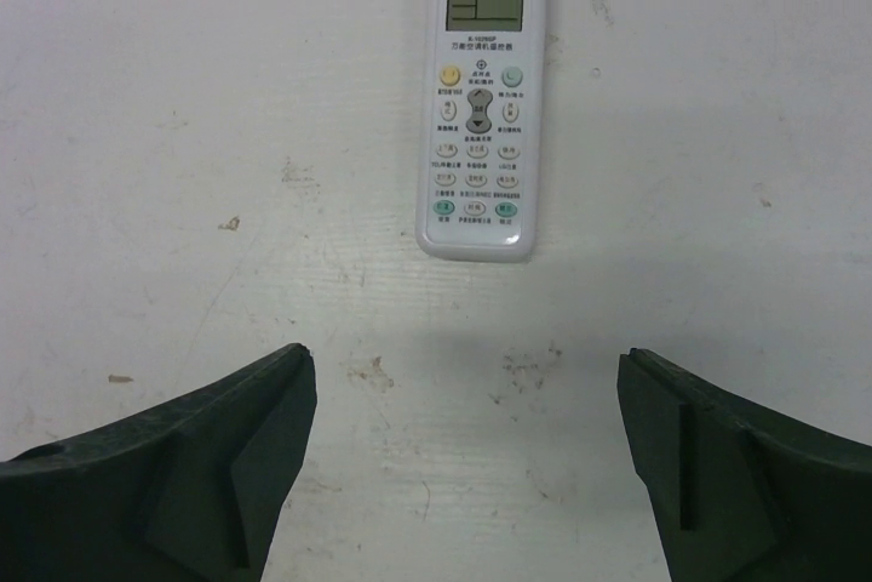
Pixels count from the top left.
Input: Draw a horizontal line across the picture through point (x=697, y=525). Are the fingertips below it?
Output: No
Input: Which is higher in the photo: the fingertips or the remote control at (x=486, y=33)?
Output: The remote control at (x=486, y=33)
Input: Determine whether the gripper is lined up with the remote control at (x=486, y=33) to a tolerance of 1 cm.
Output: No
